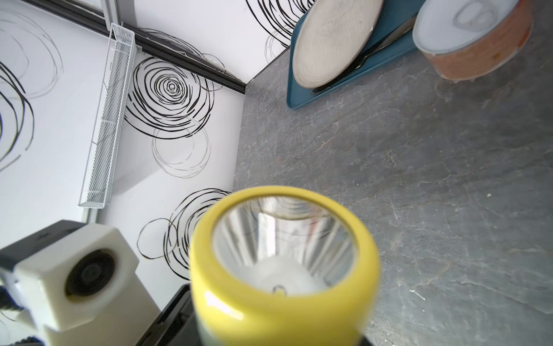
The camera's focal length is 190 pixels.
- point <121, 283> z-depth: 10.1 centimetres
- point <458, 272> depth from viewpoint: 19.7 centimetres
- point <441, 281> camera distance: 20.6 centimetres
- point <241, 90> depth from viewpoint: 78.5 centimetres
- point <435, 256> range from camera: 21.4 centimetres
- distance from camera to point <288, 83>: 47.7 centimetres
